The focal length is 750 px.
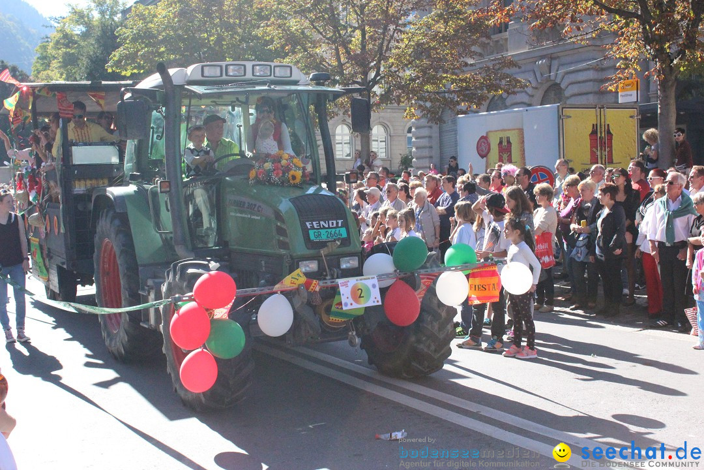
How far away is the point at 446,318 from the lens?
21.9 ft

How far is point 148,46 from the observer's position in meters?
28.4

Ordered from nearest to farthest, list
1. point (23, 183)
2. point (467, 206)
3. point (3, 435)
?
point (3, 435) → point (467, 206) → point (23, 183)

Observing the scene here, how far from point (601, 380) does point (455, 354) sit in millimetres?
1665

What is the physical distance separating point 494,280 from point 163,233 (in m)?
3.31

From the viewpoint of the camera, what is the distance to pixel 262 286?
6.27 m

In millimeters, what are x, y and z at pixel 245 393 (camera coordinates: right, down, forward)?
(-856, 1275, 6027)

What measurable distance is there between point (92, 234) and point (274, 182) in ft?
12.4

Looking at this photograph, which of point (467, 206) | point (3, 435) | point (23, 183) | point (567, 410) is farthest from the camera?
point (23, 183)

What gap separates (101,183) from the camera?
9.76m

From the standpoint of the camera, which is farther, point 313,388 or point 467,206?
point 467,206

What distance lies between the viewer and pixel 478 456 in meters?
5.11

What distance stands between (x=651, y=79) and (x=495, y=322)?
1519 cm

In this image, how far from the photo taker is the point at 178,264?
21.0 feet

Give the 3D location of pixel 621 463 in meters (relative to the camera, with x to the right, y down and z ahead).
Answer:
(1.79, 1.51, 4.97)

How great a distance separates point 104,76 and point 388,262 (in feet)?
151

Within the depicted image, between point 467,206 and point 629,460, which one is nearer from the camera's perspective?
point 629,460

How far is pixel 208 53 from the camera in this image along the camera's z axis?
1130 inches

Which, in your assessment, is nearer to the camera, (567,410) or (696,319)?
(567,410)

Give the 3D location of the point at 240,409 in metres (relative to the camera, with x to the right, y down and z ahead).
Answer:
(-0.94, 1.47, 6.34)

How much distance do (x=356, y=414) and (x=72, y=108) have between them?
6012 millimetres

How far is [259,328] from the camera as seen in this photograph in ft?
19.6

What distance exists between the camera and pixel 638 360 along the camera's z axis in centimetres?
780
